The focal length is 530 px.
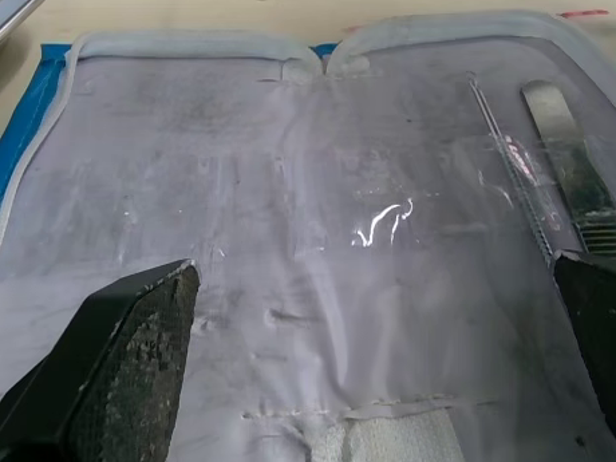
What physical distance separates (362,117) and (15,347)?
97 millimetres

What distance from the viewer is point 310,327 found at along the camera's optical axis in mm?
99

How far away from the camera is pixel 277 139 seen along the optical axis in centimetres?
13.8

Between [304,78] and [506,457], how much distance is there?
0.382 feet

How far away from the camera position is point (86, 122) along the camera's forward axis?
14.7cm

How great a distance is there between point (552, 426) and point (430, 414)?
0.064 ft

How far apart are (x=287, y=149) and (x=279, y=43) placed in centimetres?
5.6

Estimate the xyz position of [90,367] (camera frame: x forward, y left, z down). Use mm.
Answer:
(63, 25, 16)

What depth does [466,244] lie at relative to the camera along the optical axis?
110mm

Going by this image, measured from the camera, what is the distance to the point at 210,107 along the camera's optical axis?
5.89 inches

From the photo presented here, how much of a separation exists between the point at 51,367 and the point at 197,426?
31 millimetres

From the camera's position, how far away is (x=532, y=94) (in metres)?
0.147

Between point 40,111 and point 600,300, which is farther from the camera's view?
point 40,111

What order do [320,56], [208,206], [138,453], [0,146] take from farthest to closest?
[320,56], [0,146], [208,206], [138,453]

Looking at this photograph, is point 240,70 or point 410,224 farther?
point 240,70

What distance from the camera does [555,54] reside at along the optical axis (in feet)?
0.533

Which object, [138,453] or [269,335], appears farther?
[269,335]

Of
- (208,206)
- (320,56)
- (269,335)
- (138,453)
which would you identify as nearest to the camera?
(138,453)

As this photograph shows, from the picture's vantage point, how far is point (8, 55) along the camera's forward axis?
0.182 metres

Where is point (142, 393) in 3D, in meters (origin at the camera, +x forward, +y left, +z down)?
(0.074, 0.023, 0.022)

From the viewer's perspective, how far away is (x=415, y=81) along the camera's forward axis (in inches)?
6.09

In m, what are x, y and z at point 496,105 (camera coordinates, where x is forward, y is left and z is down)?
(0.145, -0.053, -0.035)

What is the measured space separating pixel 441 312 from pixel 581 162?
0.193 ft
